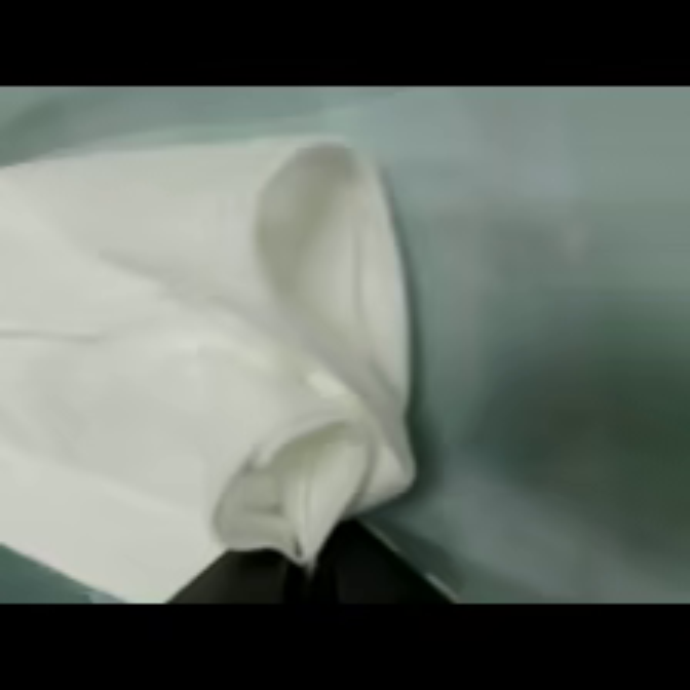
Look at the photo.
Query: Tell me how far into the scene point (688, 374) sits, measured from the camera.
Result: ~11.2cm
